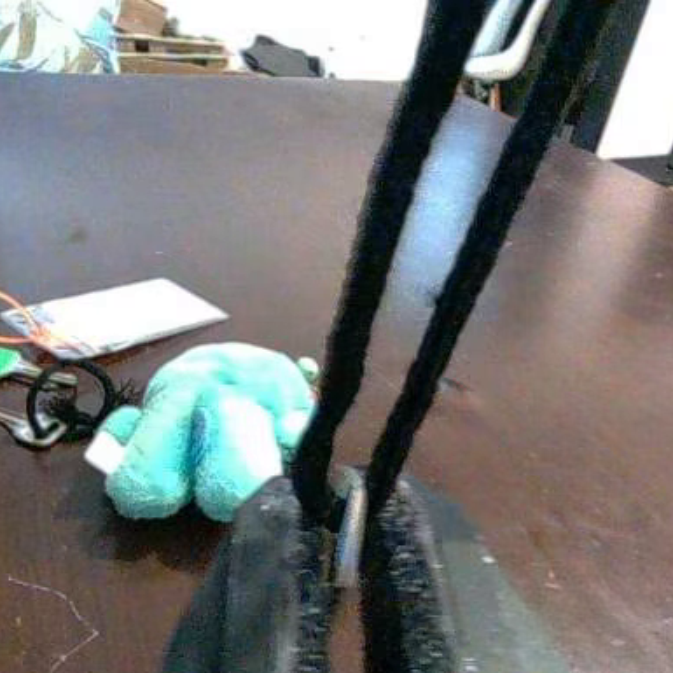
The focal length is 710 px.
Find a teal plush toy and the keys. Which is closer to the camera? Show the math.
Teal plush toy: at (210, 432), depth ≈ 25.1 cm
Keys: at (41, 430), depth ≈ 29.4 cm
Depths: 25.1 < 29.4
Closer to the camera: teal plush toy
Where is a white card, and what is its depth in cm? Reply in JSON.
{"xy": [114, 319], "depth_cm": 37.4}
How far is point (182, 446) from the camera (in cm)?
25.4
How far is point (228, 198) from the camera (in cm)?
55.5
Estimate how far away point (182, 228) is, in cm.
49.7
